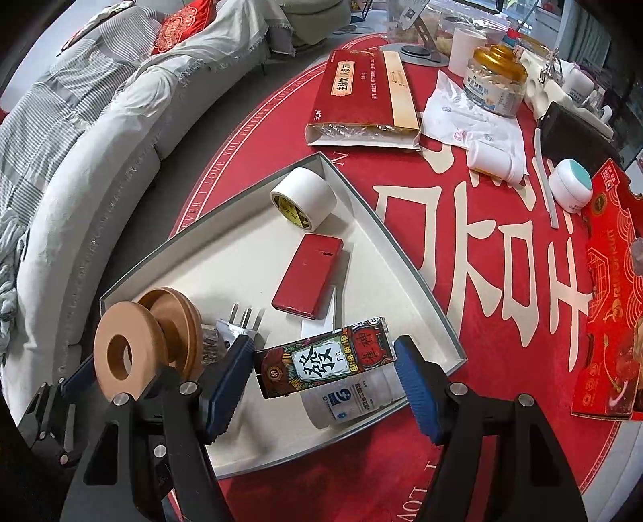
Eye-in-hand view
Report the depth value at the patterned card box near (362, 345).
Answer:
about 11.2 centimetres
How much distance separates the camera from the small white bottle near (490, 159)?
Answer:
about 19.0 centimetres
Tell me the distance from the viewpoint to the red case near (310, 277).
Answer:
about 18.1 centimetres
Which object, the red round cloth near (499, 371) or the flat red package near (362, 96), has more distance to the camera?
Answer:
the flat red package
